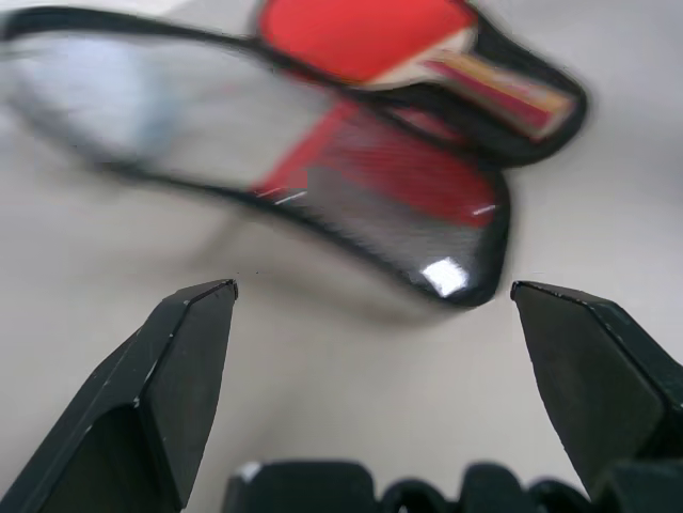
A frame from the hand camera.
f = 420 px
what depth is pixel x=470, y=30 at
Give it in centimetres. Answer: Around 32.0 centimetres.
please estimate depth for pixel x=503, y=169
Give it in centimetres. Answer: Around 24.6 centimetres.
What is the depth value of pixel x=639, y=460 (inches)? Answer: Around 2.4 inches.
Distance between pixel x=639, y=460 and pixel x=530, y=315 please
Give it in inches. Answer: Around 1.5 inches.
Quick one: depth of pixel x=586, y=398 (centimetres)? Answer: Around 7.4 centimetres.
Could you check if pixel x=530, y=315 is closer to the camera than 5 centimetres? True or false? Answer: False.
